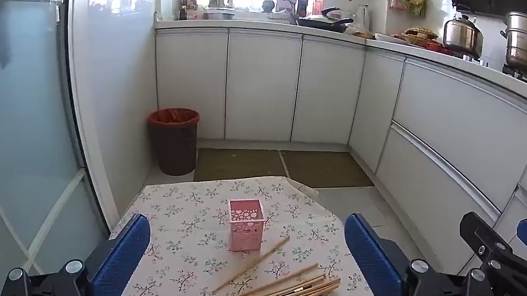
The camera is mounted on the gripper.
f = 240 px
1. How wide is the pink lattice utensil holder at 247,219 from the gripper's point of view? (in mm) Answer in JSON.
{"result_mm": 72}
